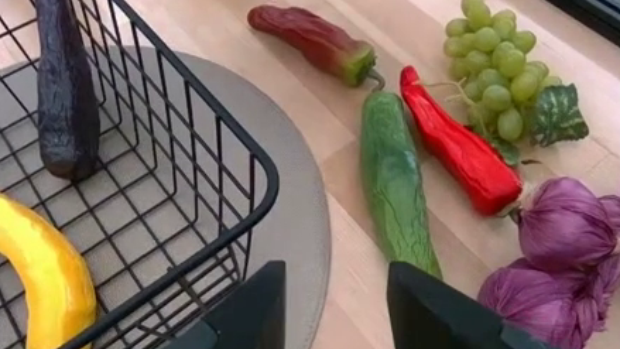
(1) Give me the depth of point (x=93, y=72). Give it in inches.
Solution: roughly 15.6 in
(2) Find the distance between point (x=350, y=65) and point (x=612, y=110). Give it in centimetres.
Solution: roughly 21.3 cm
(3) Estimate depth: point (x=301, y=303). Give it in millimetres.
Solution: roughly 290 mm
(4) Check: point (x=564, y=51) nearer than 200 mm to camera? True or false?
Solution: false
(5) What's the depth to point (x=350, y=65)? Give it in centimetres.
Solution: roughly 36.1 cm
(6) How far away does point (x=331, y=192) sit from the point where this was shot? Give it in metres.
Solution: roughly 0.334 m
